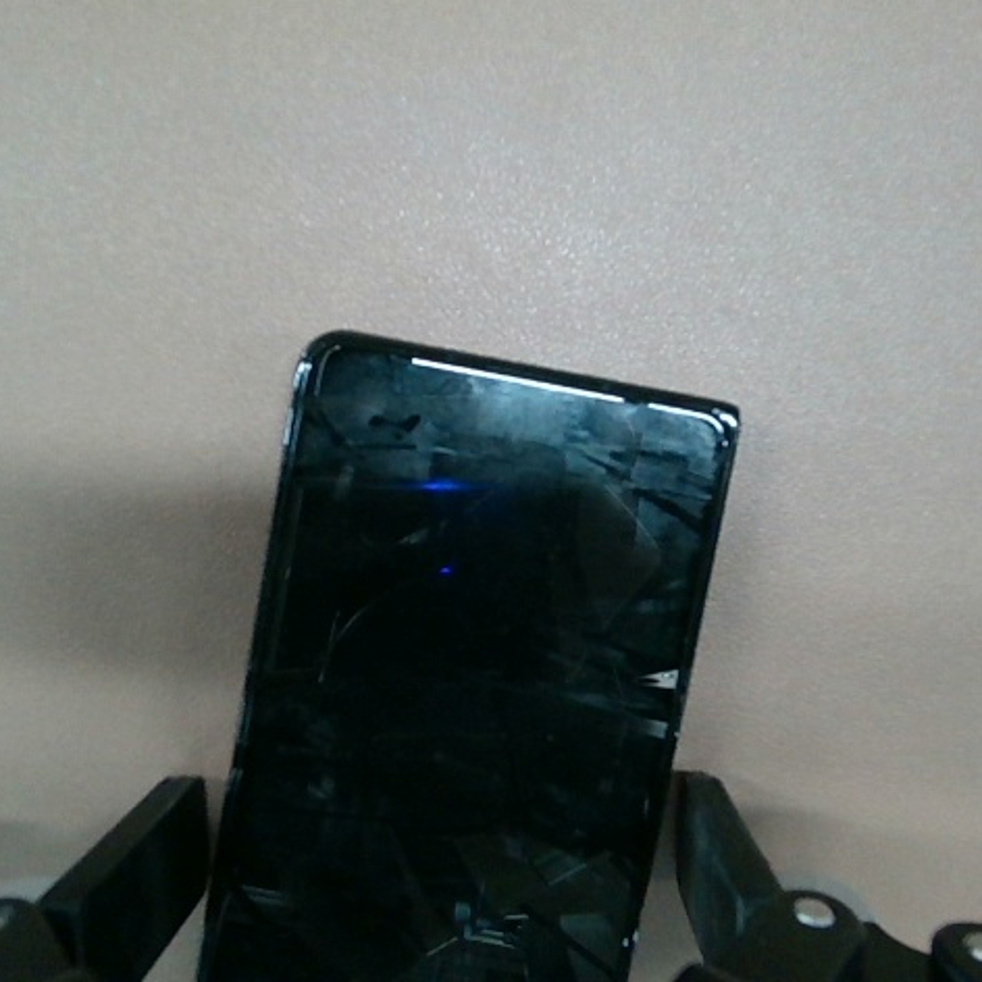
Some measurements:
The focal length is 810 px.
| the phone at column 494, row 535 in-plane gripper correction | Right: 1.1 cm, then up: 5.8 cm. |
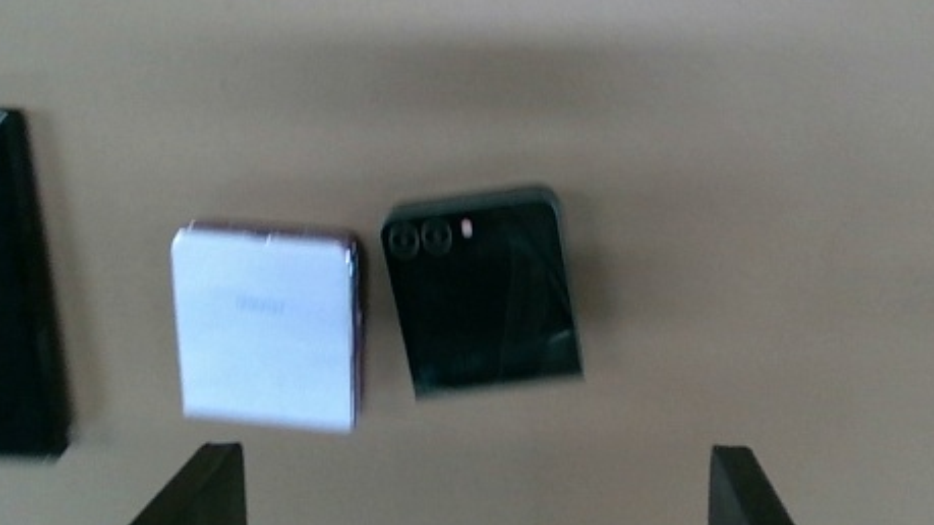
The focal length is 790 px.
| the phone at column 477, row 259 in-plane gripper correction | Left: 1.0 cm, then up: 1.1 cm. |
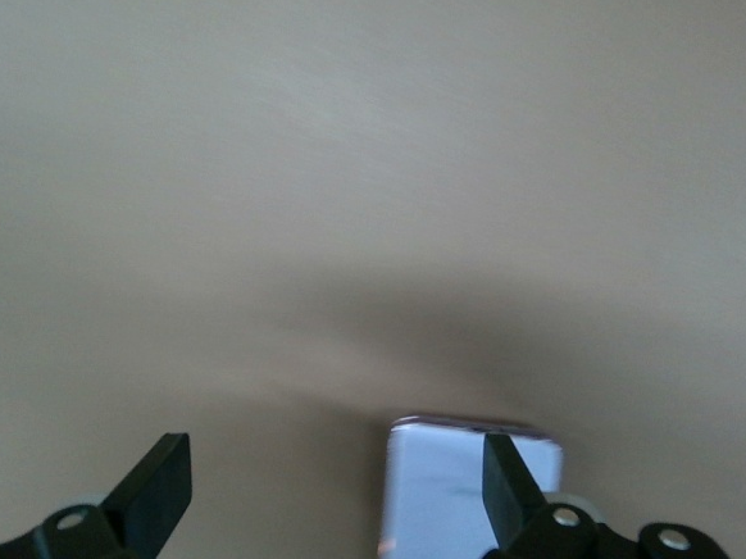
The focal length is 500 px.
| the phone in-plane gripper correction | Right: 4.1 cm, then down: 6.6 cm. |
